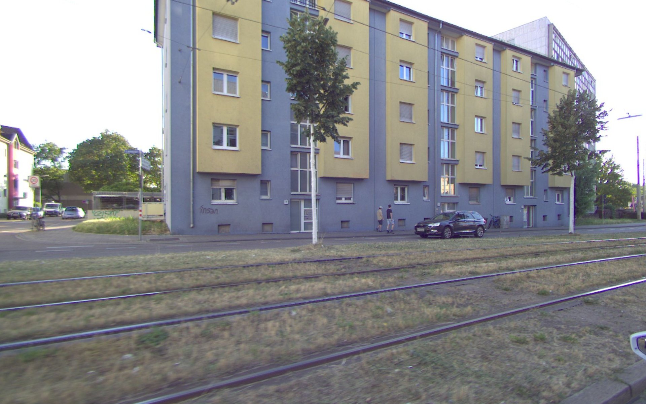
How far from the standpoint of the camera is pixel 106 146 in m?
48.1

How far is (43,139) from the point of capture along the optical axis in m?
70.1

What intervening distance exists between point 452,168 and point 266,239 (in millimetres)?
17893

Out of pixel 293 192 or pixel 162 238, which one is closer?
pixel 162 238

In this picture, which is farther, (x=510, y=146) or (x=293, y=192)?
(x=510, y=146)

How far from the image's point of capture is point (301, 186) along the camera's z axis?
2060 centimetres

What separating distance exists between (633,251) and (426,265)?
26.2ft

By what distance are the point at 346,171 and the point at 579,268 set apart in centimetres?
1492

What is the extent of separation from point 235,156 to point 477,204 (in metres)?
20.5

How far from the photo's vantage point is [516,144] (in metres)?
29.3

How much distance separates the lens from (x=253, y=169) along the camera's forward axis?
18.3m

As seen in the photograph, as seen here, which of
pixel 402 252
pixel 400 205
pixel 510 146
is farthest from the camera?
pixel 510 146

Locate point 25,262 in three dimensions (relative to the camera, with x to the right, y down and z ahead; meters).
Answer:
(-6.07, 1.13, 6.70)

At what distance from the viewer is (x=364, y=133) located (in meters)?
21.7

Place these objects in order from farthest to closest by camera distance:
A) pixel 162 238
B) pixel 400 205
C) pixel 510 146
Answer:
pixel 510 146, pixel 400 205, pixel 162 238

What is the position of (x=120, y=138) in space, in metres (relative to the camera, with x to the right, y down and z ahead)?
(-27.09, -8.36, 43.75)

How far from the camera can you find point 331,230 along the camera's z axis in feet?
66.4

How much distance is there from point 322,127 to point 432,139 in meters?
17.0

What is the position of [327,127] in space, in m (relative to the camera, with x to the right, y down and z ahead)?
(0.05, -2.38, 10.66)

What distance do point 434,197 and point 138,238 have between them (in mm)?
20106

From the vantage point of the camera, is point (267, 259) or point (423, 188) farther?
point (423, 188)

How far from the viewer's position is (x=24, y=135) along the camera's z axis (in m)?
58.3

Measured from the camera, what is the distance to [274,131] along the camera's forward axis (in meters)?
19.5
